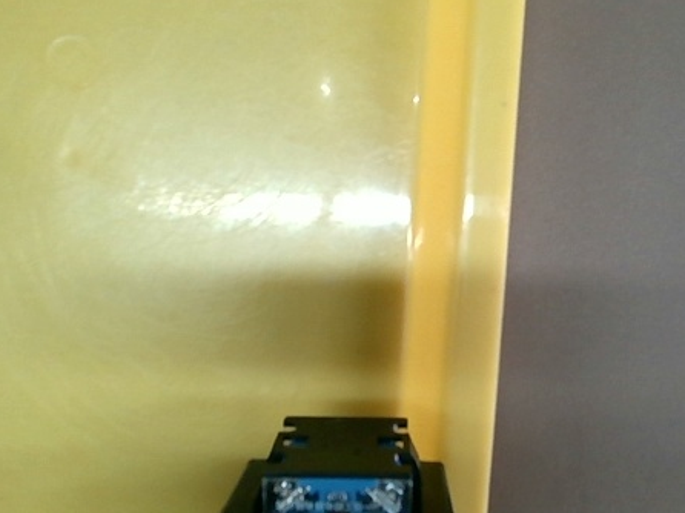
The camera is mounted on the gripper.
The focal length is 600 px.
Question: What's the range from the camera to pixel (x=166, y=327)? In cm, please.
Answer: 19.0cm.

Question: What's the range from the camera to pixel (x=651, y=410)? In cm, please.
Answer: 19.0cm.

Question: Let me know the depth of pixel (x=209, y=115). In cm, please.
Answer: 19.0cm.

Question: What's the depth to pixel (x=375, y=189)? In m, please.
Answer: 0.189m.

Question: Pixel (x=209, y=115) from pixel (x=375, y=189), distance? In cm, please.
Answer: 5.6cm.

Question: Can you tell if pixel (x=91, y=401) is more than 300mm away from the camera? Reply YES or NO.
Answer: NO.

